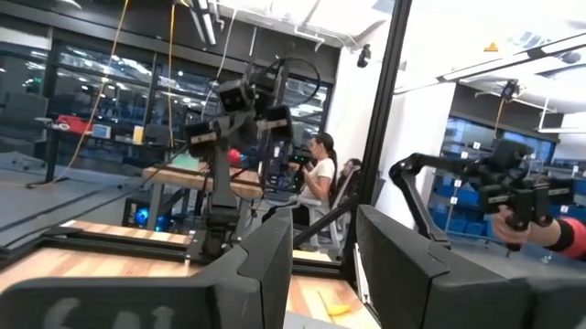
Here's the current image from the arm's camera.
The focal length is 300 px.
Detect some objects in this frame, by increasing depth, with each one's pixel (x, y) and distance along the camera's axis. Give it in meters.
- wooden workbench: [310, 297]; 0.676 m
- wooden workbench: [195, 181]; 1.945 m
- office chair: [158, 134]; 3.577 m
- office chair: [21, 133]; 3.622 m
- blue storage bin: [445, 191]; 4.925 m
- blue storage bin: [455, 226]; 4.937 m
- blue storage bin: [476, 228]; 4.974 m

